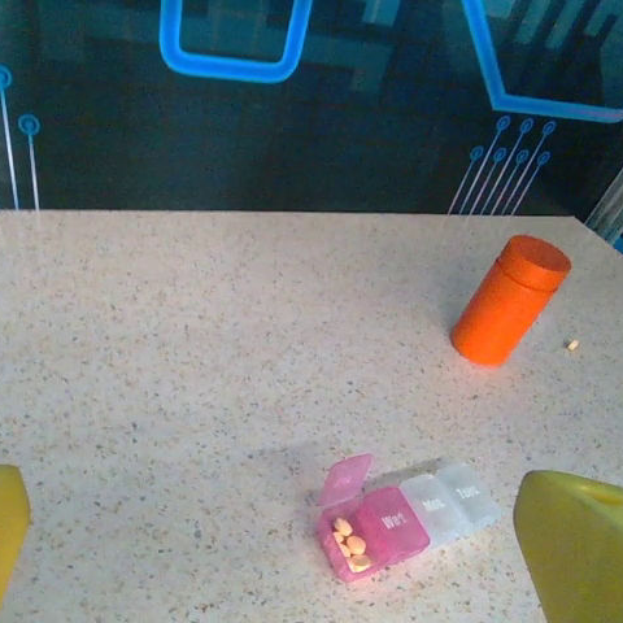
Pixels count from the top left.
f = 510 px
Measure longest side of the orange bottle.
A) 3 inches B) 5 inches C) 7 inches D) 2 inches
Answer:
B
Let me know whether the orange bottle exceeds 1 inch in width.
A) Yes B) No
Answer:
A
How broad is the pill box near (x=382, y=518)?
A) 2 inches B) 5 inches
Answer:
A
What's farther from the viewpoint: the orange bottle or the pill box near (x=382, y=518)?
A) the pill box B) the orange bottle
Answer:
B
